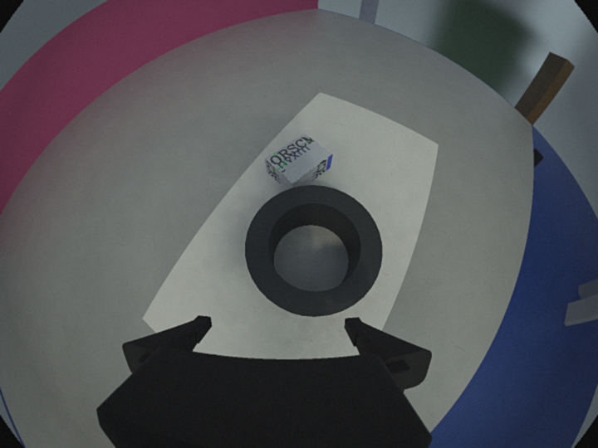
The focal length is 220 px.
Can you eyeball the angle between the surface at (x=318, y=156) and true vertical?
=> ~90°
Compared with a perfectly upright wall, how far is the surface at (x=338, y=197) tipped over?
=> ~90°
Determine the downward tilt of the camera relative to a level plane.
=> ~66°
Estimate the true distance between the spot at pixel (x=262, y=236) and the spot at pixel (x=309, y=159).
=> ~111 millimeters
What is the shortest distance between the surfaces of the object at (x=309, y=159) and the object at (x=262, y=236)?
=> ~19 millimeters
